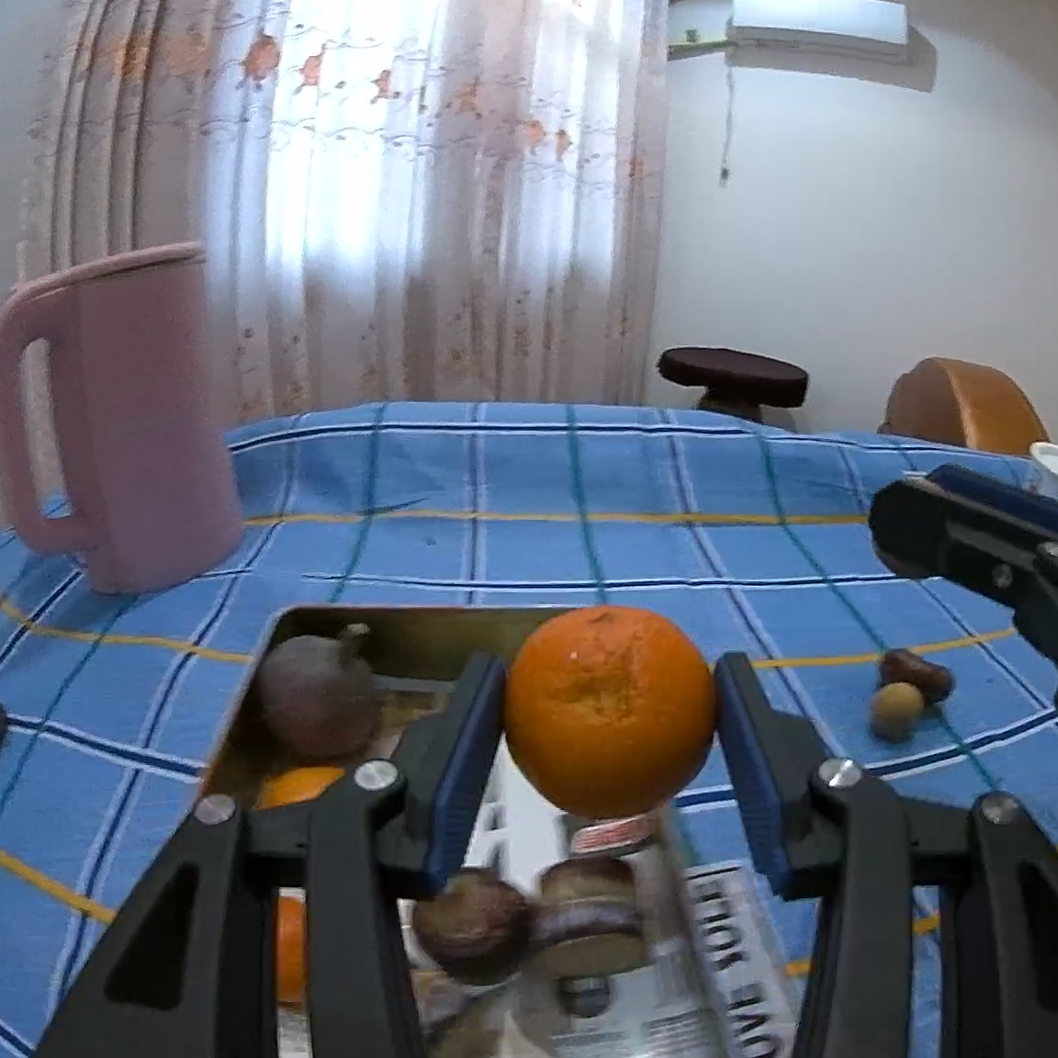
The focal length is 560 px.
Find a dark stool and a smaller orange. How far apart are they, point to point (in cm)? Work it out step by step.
Dark stool: pixel (739, 384), depth: about 201.6 cm
Smaller orange: pixel (612, 694), depth: about 10.2 cm
Gap in the image plane: about 74.2 cm
Depth gap = 201.6 - 10.2 = 191.4 cm
Total distance = sqrt(gap in the image plane^2 + depth gap^2) = sqrt(74.2^2 + 191.4^2) = 205.3 cm
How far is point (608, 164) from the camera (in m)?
1.832
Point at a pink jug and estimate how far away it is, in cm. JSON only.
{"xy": [147, 463], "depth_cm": 25.7}
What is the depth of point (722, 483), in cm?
43.2
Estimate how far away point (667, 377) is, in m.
2.094
